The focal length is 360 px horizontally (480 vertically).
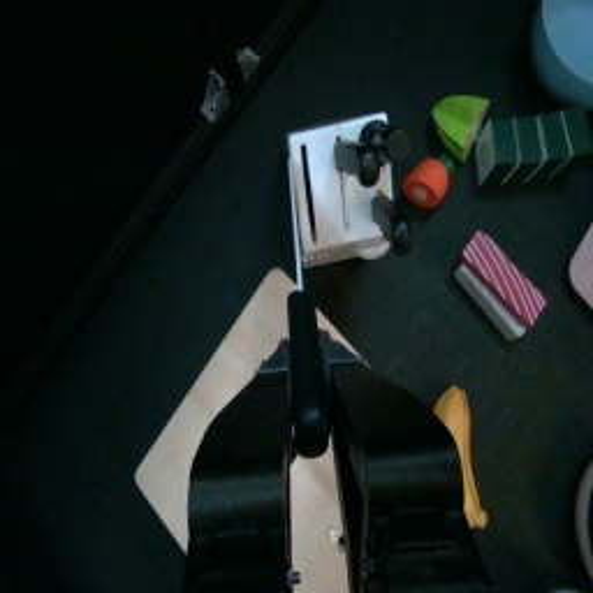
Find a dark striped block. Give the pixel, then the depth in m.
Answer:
[533,144], 0.330 m

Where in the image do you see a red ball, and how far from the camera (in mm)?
(427, 181), 336 mm

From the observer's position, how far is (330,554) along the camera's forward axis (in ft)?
0.74

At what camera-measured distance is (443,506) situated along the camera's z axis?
73 mm

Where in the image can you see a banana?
(459, 441)

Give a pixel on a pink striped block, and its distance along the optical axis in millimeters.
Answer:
[499,279], 318 millimeters

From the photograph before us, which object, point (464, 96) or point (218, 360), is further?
point (464, 96)

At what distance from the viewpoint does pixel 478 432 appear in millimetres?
329

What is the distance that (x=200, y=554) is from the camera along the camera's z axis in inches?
2.77

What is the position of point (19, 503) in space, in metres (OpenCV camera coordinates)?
(-0.275, 0.152, 0.356)

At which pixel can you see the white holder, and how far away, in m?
(339,205), 0.254 m

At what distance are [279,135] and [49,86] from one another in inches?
8.30

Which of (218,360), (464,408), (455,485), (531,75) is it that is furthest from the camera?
(531,75)

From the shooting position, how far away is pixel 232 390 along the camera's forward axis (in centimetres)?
24.4

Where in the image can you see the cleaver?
[309,371]

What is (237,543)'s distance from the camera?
71 mm

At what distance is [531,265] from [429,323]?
10.8 cm

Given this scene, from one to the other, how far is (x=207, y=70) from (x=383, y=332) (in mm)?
256

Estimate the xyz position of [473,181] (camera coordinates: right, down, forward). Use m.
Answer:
(0.178, -0.089, 0.365)

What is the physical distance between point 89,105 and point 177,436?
19.8 centimetres

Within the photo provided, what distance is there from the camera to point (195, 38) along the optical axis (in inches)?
12.60

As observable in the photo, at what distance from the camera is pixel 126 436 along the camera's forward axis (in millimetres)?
357

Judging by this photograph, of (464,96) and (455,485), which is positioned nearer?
(455,485)
